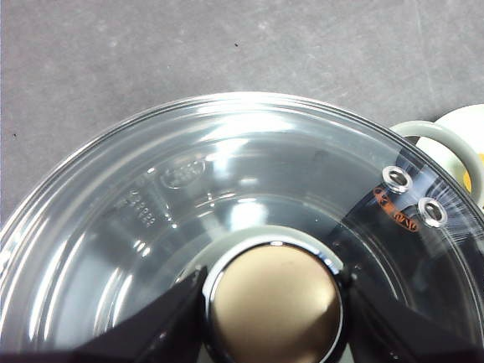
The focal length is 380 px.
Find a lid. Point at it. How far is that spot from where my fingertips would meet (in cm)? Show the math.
Where the fingertips would meet: at (274, 278), depth ≈ 13.3 cm
Lid: at (196, 171), depth ≈ 18.7 cm
Ahead = object depth - fingertip depth = 18.7 - 13.3 = 5.4 cm
Right of the fingertips ≈ -3.8 cm
Down from the fingertips ≈ -4.2 cm
Straight-line distance = √(ahead² + right² + down²) = √(5.4² + (-3.8)² + (-4.2)²) = 7.8 cm
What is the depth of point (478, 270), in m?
0.178
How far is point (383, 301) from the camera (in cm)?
10.2
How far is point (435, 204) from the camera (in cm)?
18.6
